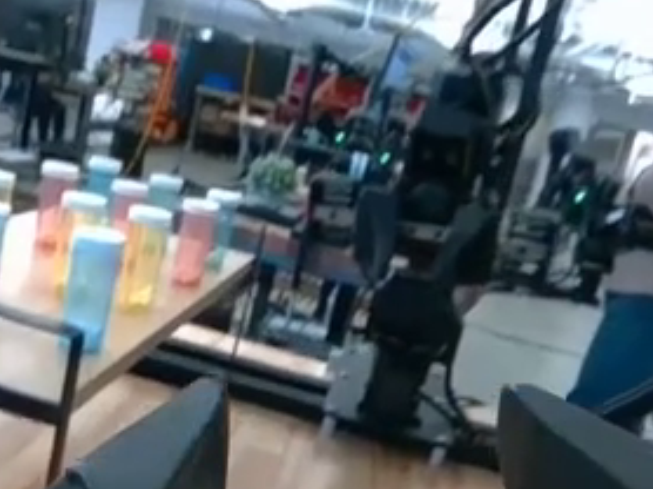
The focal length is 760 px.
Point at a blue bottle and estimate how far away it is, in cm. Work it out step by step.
Pixel: (97, 252)
Edges: (86, 351), (99, 229)
Size in the image = √((99 − 86)² + (351 − 229)²) = 123 px
Real size ≈ 6.1 cm
Depth = focal length × real size ÷ size in the image = 760 × 6.1 ÷ 123 = 37.7 cm
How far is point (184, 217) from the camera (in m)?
0.577
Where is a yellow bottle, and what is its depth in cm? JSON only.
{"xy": [149, 222], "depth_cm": 46.4}
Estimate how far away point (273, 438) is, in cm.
67.2
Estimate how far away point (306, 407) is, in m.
0.728
